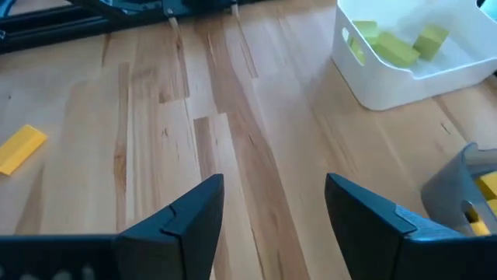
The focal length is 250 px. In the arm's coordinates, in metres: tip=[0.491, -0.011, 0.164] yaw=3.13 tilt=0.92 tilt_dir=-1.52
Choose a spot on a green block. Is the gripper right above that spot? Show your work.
Green block: at (433, 35)
Going straight down, the gripper lands at: (278, 249)
Gap right in the image ≈ 0.233 m
Gap up in the image ≈ 0.270 m
Image right, in the arm's axes = (cos(yaw), sin(yaw)) = (cos(3.13), sin(3.13)) = (-1.000, 0.012)
Image up, in the arm's axes = (-sin(yaw), cos(yaw)) = (-0.012, -1.000)
Move = gap right × image right + gap up × image up = 0.233 × (-1.000, 0.012) + 0.270 × (-0.012, -1.000) = (-0.236, -0.267) m
New position = tip + move = (0.491, -0.011) + (-0.236, -0.267) = (0.255, -0.278) m
Length of the move = √((-0.236)² + (-0.267)²) = 0.356 m
Lined up (within 0.02 m)? 0.356 ≥ 0.02, so no
